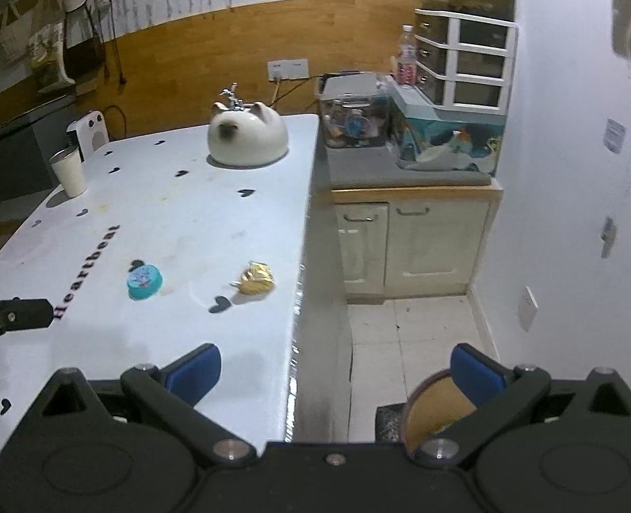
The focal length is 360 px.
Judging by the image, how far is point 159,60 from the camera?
129.8 cm

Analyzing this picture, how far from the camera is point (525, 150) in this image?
81.4cm

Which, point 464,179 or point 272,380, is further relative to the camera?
point 464,179

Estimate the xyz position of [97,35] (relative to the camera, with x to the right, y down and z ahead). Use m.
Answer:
(-1.028, -1.013, 1.177)

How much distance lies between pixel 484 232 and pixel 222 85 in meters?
1.213

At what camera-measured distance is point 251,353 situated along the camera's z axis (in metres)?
0.341

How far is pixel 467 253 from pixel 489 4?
83.9 centimetres

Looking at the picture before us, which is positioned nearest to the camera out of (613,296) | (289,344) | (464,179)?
(289,344)

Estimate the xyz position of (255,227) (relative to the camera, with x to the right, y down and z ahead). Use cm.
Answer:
(-8.7, -4.2, 51.1)

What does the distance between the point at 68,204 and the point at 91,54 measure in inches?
42.14

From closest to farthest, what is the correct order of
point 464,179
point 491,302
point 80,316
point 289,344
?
point 289,344 < point 80,316 < point 464,179 < point 491,302

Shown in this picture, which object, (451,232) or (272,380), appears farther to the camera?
(451,232)

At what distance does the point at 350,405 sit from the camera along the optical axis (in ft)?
3.257

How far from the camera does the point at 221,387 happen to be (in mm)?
313

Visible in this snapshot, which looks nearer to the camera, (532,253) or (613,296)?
(613,296)

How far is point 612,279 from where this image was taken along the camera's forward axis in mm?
494

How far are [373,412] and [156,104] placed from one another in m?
1.547

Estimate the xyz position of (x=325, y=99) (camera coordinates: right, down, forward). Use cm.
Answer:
(2.6, -51.7, 109.4)

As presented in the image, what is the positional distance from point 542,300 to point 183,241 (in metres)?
0.823

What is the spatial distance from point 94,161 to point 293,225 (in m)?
0.723

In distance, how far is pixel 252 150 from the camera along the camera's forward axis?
643mm

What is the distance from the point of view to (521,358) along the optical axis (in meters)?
0.873

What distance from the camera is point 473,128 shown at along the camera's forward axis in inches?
36.66
